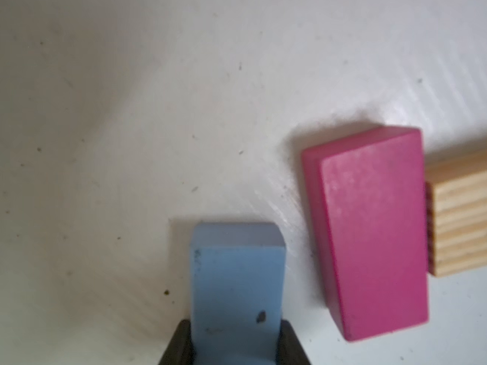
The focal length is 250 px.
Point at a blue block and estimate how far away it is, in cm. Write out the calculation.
Location: (237, 252)
Endpoints: (191, 314), (281, 313)
Span in pixels = √((281 - 191)² + (314 - 313)²) = 90 px
Real span ≈ 2.7 cm
Distance = focal length · real span / span in pixels = 250 · 2.7 / 90 = 7.5 cm
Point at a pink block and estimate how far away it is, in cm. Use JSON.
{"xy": [363, 170], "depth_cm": 6.5}
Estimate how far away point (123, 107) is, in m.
0.07
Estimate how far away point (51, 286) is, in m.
0.09
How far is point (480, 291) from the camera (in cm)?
9.4
